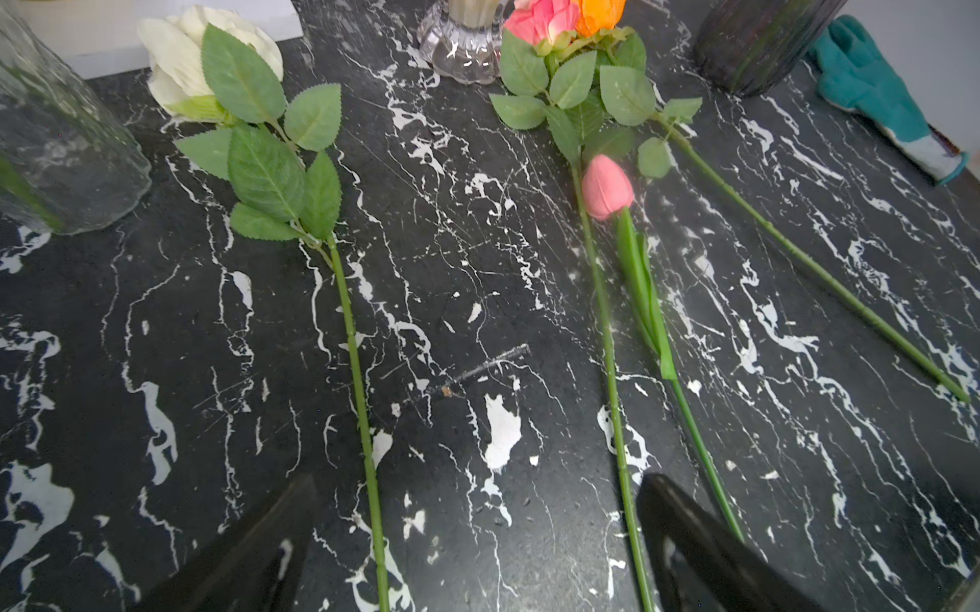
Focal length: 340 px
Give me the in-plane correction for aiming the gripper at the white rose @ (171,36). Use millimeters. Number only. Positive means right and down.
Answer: (-193, -129)
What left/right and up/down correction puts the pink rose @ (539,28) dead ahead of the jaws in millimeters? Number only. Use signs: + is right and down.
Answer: (53, -151)
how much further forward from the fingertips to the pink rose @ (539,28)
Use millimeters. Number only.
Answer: 312
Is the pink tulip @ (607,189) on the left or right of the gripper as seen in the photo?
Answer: right
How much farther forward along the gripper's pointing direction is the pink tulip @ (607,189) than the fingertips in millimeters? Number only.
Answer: 202
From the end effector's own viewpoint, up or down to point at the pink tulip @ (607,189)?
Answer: up
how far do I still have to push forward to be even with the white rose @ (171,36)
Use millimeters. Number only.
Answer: 199
